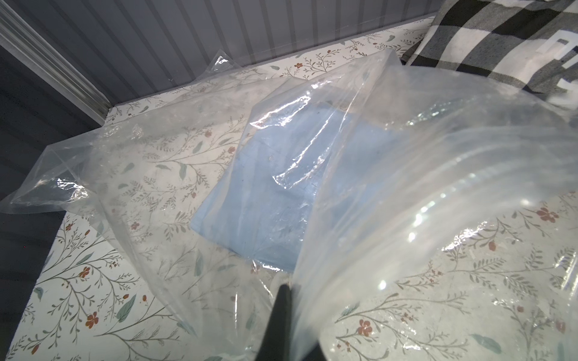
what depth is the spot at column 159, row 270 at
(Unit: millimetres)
297 millimetres
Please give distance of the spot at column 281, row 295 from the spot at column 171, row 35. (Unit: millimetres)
569 millimetres
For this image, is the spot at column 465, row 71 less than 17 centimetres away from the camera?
nope
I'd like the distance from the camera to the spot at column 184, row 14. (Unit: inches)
16.8 inches
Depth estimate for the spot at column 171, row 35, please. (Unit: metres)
0.453 metres
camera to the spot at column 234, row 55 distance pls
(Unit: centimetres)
50.4 centimetres
